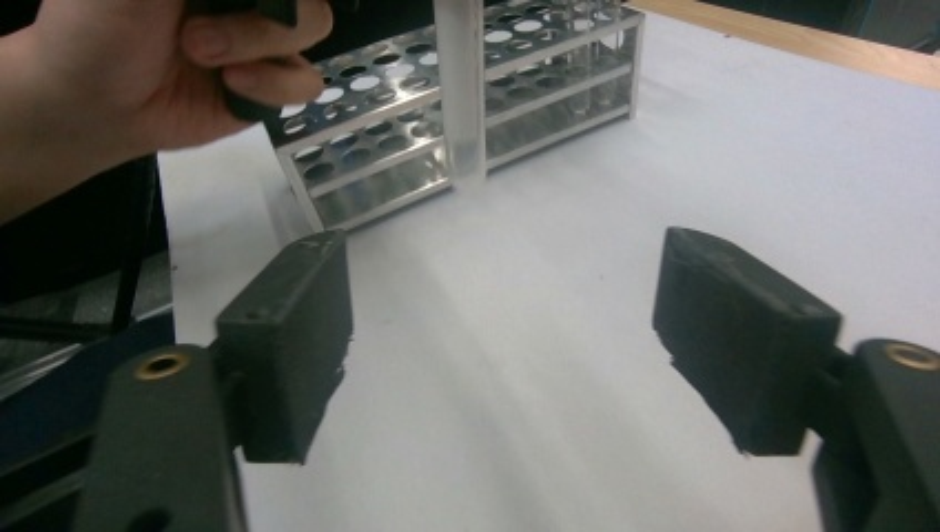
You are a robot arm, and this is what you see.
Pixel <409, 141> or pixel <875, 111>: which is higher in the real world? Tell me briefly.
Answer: It's pixel <409, 141>.
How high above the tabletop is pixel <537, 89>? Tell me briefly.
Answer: Its height is 43 millimetres.
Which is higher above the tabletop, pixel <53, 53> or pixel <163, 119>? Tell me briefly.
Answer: Pixel <53, 53> is higher.
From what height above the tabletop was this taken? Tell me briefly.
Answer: It's 187 millimetres up.
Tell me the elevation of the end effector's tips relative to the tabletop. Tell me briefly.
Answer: The drop is 103 millimetres.
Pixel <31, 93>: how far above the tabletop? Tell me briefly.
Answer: Its height is 125 millimetres.
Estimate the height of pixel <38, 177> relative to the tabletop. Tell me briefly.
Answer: It's 87 millimetres up.
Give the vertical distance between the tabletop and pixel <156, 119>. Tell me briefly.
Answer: Its height is 101 millimetres.
